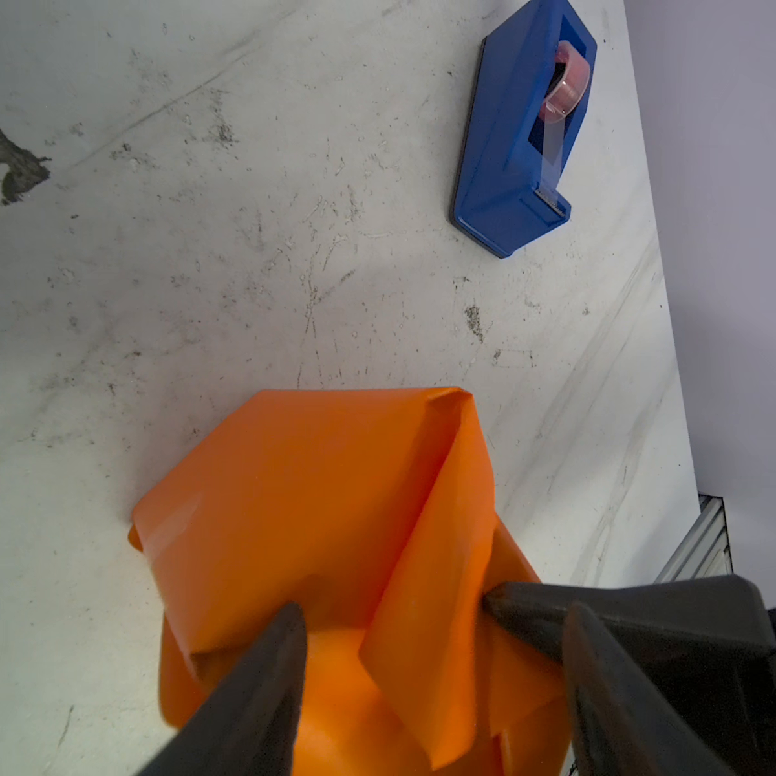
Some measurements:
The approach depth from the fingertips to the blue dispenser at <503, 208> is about 24.3 cm.
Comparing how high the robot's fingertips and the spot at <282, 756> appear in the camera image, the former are higher.
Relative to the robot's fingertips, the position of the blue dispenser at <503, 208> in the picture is higher.
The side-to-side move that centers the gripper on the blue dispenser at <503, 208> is 4.6 cm to the right.
